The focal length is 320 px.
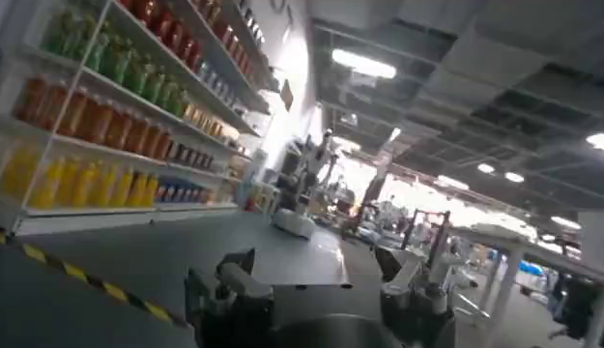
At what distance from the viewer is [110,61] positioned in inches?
61.65

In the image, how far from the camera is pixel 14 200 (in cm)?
132.7

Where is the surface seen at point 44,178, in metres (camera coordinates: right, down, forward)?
(-1.141, 0.019, 1.410)

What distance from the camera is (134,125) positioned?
1.861 m

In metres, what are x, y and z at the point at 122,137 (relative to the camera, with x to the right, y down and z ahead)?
(-0.999, -0.201, 1.777)

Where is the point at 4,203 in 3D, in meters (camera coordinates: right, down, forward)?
(-1.239, 0.123, 1.323)

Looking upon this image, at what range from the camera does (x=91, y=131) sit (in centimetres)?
160.3

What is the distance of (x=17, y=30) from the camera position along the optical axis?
1.336m

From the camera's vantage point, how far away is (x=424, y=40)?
4857 millimetres

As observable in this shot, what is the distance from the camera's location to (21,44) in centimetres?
134.3

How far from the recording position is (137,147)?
6.287ft

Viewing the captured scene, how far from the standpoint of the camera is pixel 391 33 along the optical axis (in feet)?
16.521
